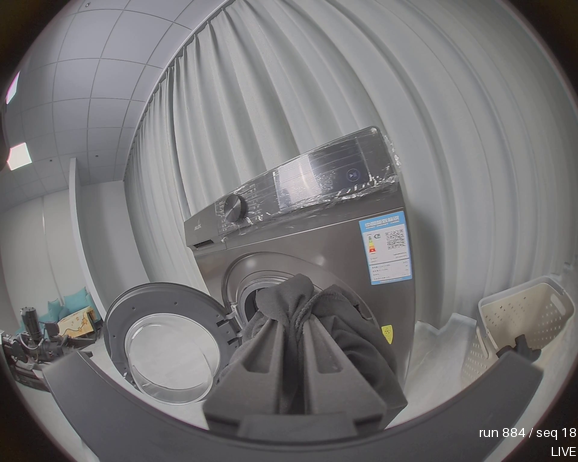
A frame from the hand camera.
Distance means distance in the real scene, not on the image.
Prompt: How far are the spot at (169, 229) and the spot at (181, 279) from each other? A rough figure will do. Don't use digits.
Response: Twenty-three inches.

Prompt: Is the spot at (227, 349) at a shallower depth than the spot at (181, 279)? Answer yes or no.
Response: Yes.

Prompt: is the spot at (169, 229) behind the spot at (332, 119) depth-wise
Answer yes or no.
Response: Yes.

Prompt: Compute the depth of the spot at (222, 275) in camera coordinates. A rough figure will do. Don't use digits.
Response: Seventeen inches.

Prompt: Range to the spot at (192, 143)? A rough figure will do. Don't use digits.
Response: Thirty-seven inches.

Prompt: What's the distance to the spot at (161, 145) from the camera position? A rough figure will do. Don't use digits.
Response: Forty-eight inches.

